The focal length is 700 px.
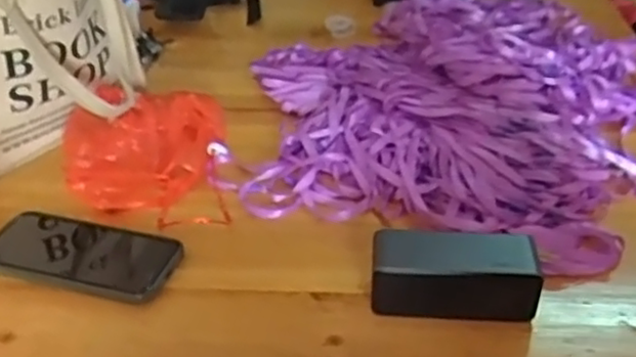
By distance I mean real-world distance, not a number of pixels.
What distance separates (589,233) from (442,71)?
0.25m

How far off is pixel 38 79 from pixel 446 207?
421 mm

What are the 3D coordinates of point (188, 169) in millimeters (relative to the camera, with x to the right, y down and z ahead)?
(-128, -9, 698)

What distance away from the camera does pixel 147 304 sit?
575 mm

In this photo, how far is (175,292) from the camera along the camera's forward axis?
59.2cm

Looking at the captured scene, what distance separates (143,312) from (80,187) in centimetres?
18.4

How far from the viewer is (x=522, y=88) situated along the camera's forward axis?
0.75 metres

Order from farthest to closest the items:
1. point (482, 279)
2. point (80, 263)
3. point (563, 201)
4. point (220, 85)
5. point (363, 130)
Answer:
point (220, 85) > point (80, 263) > point (363, 130) > point (563, 201) > point (482, 279)

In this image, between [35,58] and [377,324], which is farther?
[35,58]

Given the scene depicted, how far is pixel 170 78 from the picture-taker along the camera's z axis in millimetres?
912

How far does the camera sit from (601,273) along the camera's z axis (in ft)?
1.95

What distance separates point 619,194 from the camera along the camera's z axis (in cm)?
68.4

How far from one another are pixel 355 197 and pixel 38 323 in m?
0.30

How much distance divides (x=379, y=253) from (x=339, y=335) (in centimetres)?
7.2

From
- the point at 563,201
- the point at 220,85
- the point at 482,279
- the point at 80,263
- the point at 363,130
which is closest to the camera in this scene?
the point at 482,279

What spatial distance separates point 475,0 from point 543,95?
1.085ft

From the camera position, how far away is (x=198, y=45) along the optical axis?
3.311 feet

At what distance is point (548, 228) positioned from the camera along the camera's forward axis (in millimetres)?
624

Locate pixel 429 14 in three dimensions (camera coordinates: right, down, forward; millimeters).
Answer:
(165, -243, 1021)

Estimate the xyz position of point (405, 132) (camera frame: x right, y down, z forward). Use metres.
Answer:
(0.090, -0.048, 0.717)

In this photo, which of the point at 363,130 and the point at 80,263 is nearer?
the point at 363,130

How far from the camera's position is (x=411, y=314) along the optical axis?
558 millimetres
